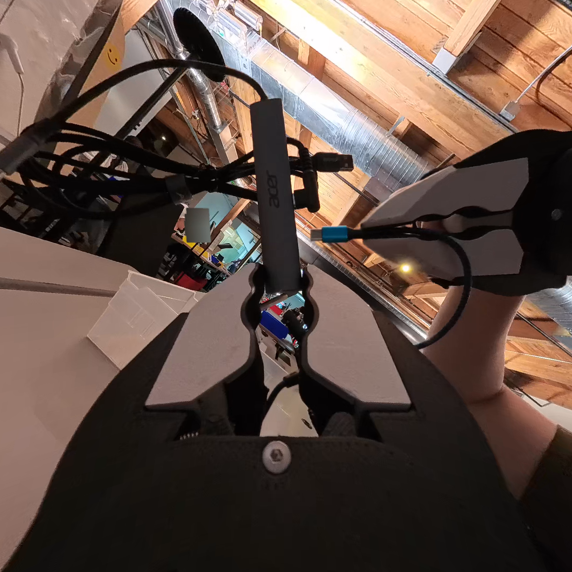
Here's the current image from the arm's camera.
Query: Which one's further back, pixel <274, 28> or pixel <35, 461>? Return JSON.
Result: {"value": "pixel <274, 28>"}
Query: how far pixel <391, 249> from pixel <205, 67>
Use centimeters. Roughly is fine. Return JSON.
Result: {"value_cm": 16}
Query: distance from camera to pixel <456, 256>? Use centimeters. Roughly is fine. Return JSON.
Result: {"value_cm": 14}
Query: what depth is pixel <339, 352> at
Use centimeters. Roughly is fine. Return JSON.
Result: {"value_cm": 8}
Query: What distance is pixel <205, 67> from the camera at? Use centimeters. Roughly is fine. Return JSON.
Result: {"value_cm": 15}
